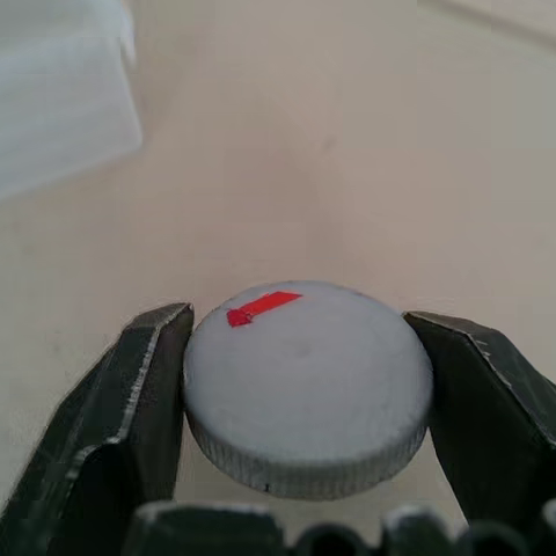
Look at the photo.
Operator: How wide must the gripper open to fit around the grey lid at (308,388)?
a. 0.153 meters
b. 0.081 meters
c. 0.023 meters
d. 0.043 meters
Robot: d. 0.043 meters
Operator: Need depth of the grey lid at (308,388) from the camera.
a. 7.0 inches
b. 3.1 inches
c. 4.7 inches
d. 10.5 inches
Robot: b. 3.1 inches
